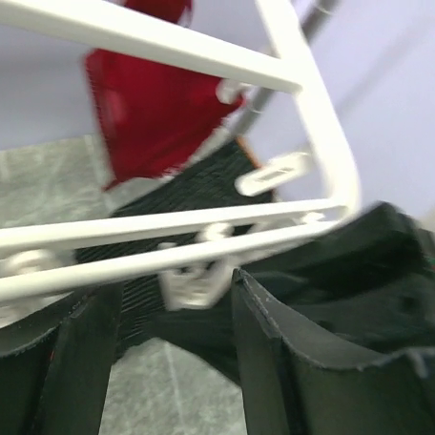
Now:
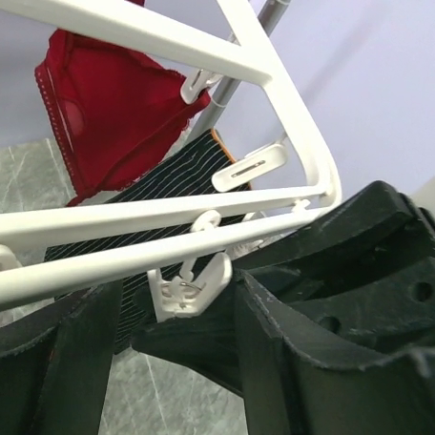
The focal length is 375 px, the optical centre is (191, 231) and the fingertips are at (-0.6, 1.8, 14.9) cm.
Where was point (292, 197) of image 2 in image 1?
[304, 211]
